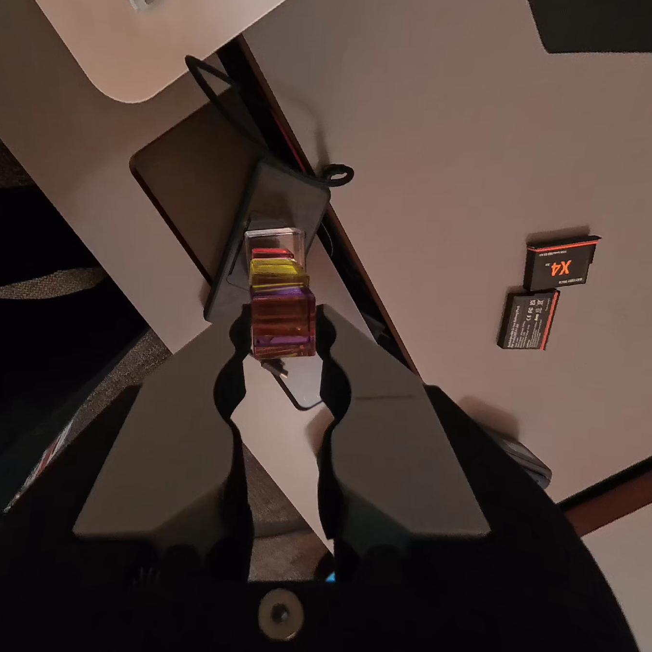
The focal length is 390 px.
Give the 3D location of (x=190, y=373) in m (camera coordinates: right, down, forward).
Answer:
(-0.035, 0.012, 0.095)

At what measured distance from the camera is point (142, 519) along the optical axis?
2.39 inches

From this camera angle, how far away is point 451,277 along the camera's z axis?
0.355 metres

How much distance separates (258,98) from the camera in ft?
0.938

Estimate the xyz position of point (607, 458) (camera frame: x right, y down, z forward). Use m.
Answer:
(0.307, 0.149, 0.463)

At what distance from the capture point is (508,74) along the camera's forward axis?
31.2 cm

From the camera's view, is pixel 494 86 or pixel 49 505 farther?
pixel 494 86

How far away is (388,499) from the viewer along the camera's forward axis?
6.9cm

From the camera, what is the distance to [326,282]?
334 millimetres

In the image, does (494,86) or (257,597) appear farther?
(494,86)

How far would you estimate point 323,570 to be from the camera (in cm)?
135.7

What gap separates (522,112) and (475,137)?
0.038m

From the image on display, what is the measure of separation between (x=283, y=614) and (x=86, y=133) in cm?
32.1

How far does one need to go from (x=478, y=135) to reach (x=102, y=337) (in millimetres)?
499

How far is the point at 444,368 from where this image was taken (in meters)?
0.384

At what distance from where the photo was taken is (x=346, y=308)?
34.4 cm

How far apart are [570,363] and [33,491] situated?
45.1 cm

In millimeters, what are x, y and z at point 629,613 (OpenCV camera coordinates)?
(377, 365, 521)
